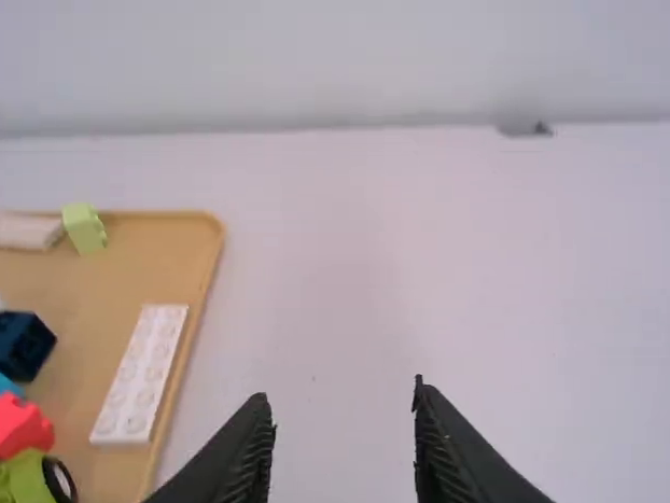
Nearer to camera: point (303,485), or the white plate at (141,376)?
point (303,485)
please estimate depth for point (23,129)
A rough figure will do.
54cm
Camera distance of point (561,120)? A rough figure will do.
55cm
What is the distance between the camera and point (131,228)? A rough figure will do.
37cm
